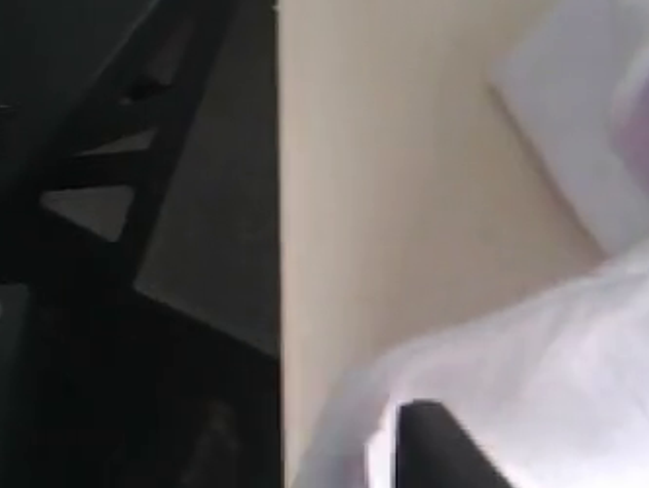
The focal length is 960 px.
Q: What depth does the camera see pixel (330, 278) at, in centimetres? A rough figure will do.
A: 35 cm.
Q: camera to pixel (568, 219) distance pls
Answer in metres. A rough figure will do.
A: 0.34 m.
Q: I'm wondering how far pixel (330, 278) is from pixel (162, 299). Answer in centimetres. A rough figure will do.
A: 20 cm.
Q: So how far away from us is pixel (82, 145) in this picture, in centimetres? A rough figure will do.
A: 50 cm.
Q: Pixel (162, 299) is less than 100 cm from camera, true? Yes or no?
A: Yes.
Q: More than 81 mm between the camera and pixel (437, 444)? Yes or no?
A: Yes.
